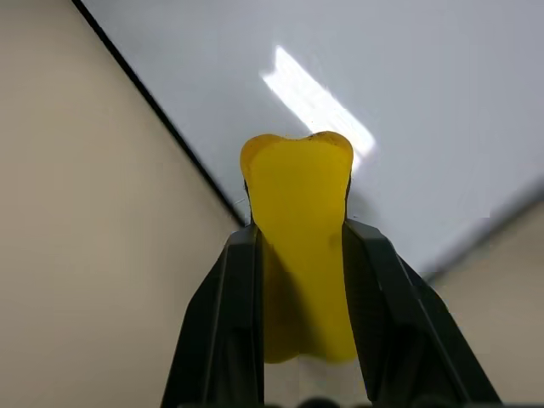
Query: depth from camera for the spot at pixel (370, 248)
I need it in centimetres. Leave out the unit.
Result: 7.7
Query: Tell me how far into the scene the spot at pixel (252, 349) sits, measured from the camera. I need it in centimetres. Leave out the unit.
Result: 6.3
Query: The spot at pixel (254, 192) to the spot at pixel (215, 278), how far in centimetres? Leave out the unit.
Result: 3.2
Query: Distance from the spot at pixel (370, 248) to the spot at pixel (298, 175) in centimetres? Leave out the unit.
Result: 3.1
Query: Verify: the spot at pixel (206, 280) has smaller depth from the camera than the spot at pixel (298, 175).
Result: yep
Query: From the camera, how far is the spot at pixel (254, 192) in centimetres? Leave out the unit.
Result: 9.8
